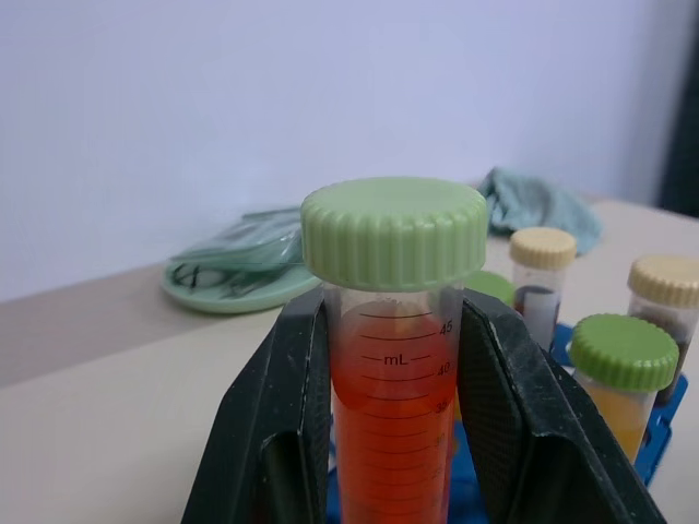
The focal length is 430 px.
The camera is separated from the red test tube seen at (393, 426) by 8.5 cm.
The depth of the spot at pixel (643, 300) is 20.5 cm.
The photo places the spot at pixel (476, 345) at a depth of 7.9 cm.
